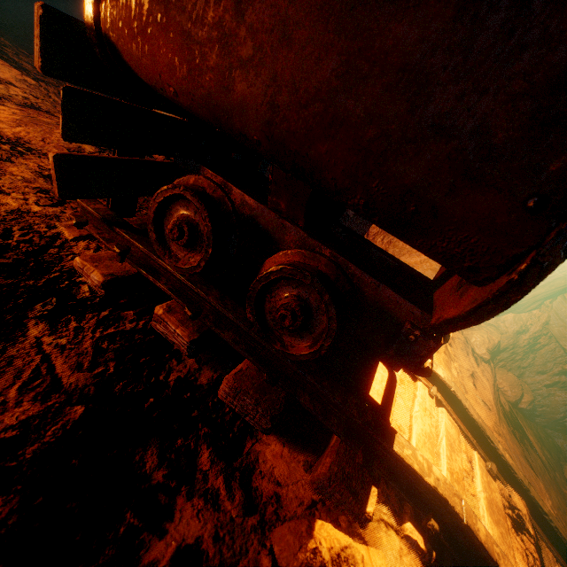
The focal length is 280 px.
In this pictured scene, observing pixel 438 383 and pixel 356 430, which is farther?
pixel 438 383

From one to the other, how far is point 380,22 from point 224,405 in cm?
117

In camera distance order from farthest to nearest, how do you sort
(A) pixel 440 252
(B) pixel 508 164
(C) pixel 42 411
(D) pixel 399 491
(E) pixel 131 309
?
1. (E) pixel 131 309
2. (D) pixel 399 491
3. (C) pixel 42 411
4. (A) pixel 440 252
5. (B) pixel 508 164

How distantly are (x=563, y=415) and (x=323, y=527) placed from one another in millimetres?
4328

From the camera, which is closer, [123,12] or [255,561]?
[255,561]

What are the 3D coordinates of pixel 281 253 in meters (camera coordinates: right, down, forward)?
(-0.01, -0.11, 1.05)

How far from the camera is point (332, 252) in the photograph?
102cm

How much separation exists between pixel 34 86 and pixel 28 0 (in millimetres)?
5225

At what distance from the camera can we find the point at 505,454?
149cm

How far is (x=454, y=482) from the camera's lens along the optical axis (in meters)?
1.16

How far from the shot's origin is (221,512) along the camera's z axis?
0.77 meters

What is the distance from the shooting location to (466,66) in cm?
53

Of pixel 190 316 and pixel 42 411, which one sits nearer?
pixel 42 411

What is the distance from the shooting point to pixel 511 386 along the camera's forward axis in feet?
9.45

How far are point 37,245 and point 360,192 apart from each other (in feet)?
4.16

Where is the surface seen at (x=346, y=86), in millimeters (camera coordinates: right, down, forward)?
(141, -440, 633)

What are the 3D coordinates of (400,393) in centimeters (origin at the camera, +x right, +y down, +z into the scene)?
(58, 55, 141)

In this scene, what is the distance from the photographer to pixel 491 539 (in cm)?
93

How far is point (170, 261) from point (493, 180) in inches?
43.2

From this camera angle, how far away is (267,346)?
1.06 m

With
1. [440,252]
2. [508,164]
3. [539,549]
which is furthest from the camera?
[539,549]

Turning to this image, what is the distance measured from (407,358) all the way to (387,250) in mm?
2459

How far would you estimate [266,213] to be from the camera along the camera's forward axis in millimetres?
1104
